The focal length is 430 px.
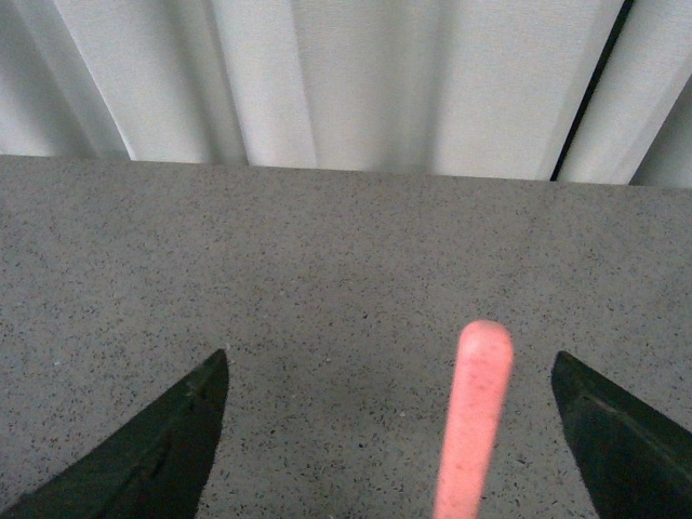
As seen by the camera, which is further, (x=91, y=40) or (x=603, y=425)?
(x=91, y=40)

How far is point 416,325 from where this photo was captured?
307mm

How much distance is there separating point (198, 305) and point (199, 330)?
0.023m

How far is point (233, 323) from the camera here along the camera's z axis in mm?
311

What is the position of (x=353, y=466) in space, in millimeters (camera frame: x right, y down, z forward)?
(4, 115, 245)

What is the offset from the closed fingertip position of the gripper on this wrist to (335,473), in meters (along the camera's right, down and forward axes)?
(-0.014, 0.095, 0.142)

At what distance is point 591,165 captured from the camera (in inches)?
16.00

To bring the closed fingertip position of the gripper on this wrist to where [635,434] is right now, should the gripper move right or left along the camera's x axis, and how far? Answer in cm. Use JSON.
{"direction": "right", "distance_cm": 4.1}

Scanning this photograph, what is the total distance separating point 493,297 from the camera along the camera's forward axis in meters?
0.323

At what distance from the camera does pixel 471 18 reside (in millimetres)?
315

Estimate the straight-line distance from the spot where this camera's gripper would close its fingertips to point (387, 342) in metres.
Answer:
0.202

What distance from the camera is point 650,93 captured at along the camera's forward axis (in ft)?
1.130

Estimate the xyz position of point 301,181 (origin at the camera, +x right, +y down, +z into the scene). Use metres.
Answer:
(-0.045, -0.083, 0.424)

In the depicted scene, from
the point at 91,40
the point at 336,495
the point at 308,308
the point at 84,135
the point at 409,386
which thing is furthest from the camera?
the point at 84,135

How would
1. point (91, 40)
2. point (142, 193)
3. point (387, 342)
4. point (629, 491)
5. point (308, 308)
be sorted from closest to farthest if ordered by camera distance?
point (629, 491) < point (387, 342) < point (308, 308) < point (91, 40) < point (142, 193)

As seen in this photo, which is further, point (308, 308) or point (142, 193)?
point (142, 193)

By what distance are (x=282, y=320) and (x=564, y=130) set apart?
0.304 m

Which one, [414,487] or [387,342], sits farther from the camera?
[387,342]

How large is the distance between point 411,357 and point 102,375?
0.208 meters

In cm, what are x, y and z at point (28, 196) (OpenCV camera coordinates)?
(-31.3, -6.8, 42.0)

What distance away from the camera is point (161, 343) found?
302 mm

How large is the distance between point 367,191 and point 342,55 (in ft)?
0.396

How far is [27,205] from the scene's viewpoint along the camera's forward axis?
409 millimetres

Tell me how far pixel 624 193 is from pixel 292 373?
35.0cm

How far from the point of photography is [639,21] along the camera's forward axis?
0.318 metres

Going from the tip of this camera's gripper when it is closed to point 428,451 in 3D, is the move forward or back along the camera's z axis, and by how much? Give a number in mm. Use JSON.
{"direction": "forward", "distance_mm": 149}

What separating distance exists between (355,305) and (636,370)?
7.59 inches
